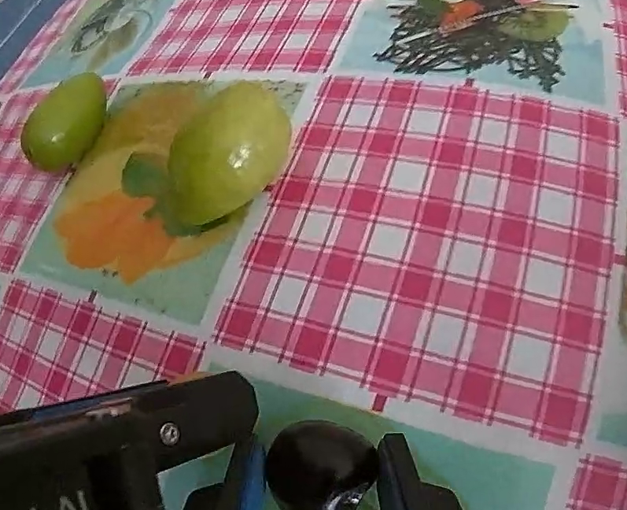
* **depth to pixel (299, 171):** 7 in
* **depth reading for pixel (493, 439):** 5 in
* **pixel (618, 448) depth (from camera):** 4 in
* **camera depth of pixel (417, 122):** 7 in
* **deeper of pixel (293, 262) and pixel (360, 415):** pixel (293, 262)
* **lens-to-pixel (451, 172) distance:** 6 in
